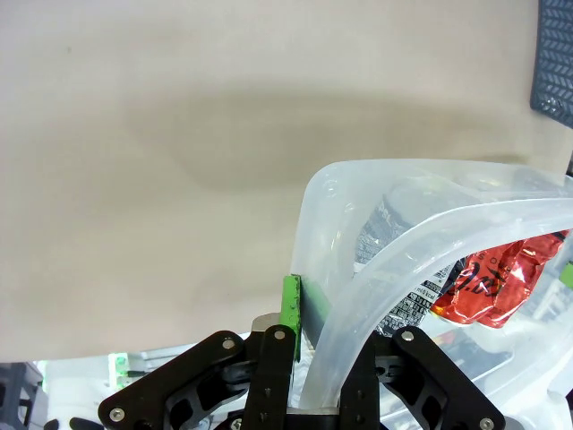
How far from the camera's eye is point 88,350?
1.066ft

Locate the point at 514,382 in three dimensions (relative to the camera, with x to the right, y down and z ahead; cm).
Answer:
(43.0, 30.8, 44.9)

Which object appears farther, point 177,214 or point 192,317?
point 192,317

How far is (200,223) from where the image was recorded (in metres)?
0.298

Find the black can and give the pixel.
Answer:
(394, 233)

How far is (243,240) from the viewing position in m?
0.325

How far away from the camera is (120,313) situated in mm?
315

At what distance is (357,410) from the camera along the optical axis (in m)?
0.076

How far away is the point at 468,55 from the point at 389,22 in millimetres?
124

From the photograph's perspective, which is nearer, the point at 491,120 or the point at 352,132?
the point at 352,132

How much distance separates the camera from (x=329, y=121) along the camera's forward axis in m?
0.292

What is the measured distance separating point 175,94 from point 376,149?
20.6 cm

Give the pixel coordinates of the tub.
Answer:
(358,192)

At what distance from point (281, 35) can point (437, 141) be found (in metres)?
0.224

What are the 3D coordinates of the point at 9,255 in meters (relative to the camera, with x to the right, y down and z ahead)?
(-0.274, 0.036, 0.235)

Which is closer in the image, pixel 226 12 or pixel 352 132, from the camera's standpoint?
pixel 226 12

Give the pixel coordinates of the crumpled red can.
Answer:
(492, 282)

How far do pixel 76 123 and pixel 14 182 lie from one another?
0.270ft

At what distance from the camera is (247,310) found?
376 mm

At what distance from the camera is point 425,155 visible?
35.5 centimetres
